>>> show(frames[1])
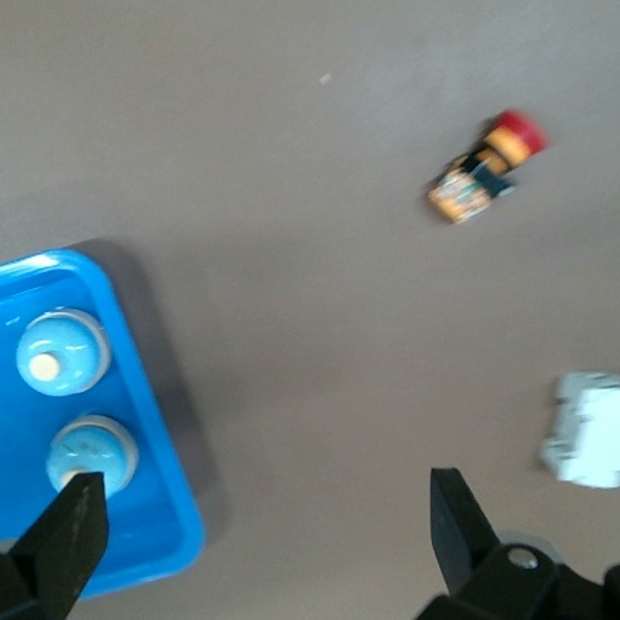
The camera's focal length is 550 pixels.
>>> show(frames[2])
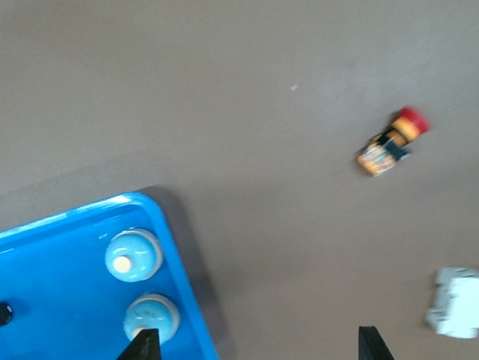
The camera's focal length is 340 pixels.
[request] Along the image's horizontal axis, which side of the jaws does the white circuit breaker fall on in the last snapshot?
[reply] Right.
